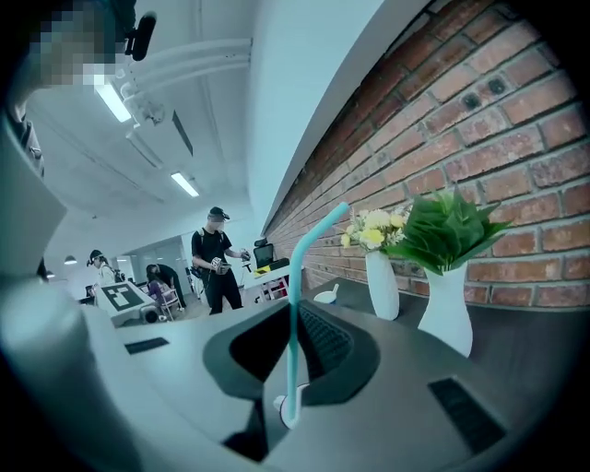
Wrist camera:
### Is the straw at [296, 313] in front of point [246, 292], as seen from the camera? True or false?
true

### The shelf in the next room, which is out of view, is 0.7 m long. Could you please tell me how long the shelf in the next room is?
The shelf in the next room is 0.7 m long.

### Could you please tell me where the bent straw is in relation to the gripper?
The bent straw is standing upright in the middle of the gripper, between its dark jaws.

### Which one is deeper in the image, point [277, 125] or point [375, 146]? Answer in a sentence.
When point [375, 146] and point [277, 125] are compared by camera distance, the farther is point [277, 125].

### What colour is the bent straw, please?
Light blue-green (teal)

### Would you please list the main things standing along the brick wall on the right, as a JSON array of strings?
["vase of pale yellow and white flowers", "vase of broad green leaves", "small white bird-shaped object"]

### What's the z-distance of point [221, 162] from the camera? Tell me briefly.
The image puts point [221, 162] at a depth of 280.4 centimetres.

